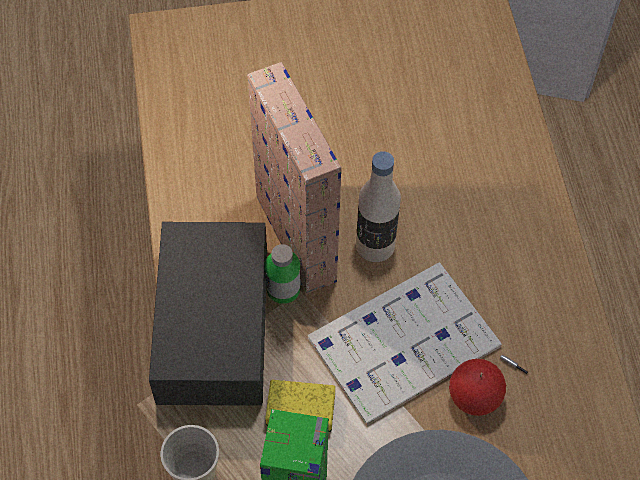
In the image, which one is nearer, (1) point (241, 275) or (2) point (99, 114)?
(1) point (241, 275)

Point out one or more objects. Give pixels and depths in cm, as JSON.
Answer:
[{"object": "bottle", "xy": [282, 274], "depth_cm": 172.0}, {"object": "box", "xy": [295, 175], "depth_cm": 157.3}]

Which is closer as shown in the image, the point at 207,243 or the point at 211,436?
the point at 211,436

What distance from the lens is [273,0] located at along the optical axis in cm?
208.7

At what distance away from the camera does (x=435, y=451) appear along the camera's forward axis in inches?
65.38

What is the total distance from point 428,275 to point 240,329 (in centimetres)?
31.2

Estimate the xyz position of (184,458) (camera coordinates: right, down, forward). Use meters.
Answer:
(-0.187, 0.301, 1.657)

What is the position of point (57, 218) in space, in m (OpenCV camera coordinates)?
(-0.561, -0.046, 2.569)

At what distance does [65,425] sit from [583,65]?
4.375 feet

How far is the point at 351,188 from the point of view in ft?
6.210

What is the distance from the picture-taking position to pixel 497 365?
1.741m

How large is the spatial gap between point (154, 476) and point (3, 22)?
1195 millimetres

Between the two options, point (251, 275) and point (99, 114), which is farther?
point (99, 114)

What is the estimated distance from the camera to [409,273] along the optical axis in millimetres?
1817

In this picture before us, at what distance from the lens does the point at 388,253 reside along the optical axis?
5.958 feet

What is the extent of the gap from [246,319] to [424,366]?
0.267m

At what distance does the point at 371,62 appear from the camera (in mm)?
2020

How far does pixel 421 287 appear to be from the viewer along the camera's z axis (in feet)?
5.880
